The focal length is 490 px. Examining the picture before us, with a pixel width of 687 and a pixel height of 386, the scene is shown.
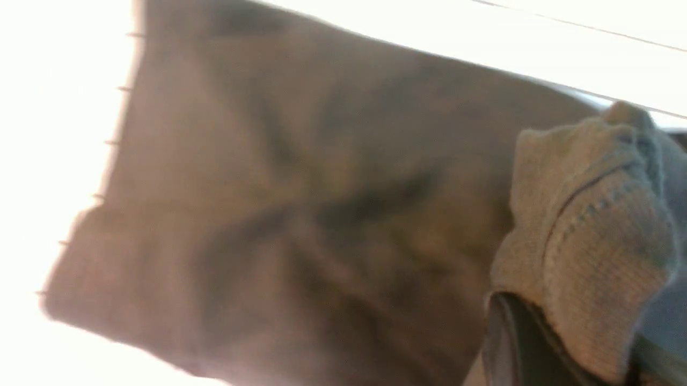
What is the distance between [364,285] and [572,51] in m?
0.189

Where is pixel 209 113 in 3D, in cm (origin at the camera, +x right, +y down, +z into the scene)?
(-8.0, -5.1, 29.3)

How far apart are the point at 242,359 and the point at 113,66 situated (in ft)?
0.710

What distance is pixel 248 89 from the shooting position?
0.289m

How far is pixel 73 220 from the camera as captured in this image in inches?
12.06

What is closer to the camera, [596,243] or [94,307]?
[596,243]

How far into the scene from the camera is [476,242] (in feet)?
0.859

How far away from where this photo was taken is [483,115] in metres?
0.268

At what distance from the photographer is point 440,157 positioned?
0.266 meters

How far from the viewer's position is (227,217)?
0.904 feet

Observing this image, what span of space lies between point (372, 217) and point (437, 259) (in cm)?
4.2

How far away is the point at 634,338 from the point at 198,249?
0.226 metres

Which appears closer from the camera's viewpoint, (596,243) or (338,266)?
(596,243)

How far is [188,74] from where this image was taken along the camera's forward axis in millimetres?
304

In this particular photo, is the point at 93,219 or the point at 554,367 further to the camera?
the point at 93,219

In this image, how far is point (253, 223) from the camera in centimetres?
27.0

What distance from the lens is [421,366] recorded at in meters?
0.251

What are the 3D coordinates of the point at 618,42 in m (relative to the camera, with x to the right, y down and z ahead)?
(0.164, -0.093, 0.291)

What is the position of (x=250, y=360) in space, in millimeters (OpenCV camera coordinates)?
(-48, 85, 256)

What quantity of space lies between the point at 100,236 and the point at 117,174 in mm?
41

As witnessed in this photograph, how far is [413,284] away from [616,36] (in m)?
0.193
